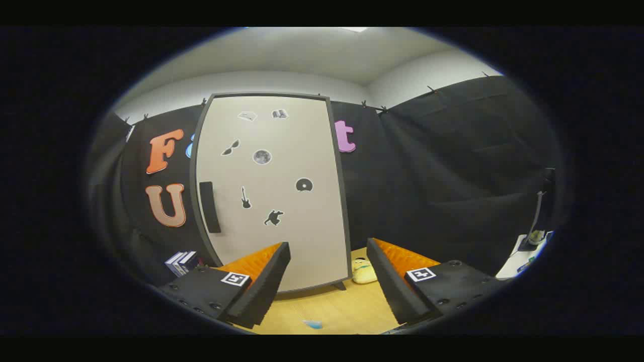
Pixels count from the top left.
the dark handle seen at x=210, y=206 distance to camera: 0.28m
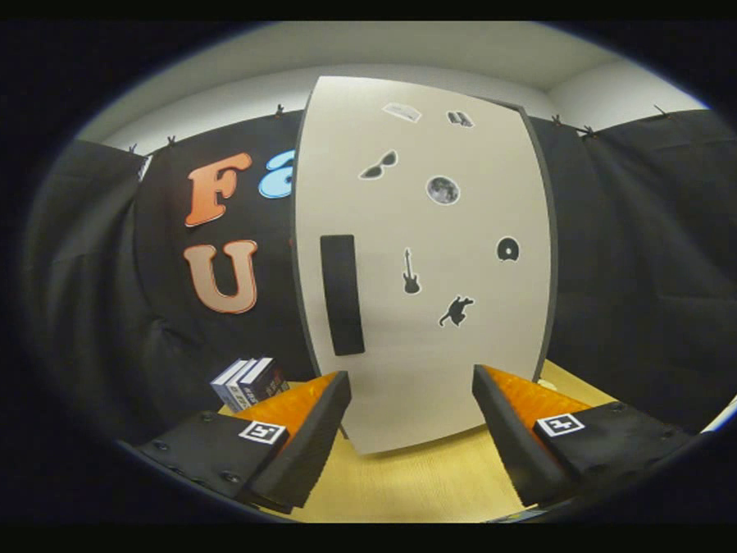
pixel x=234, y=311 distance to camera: 0.88m
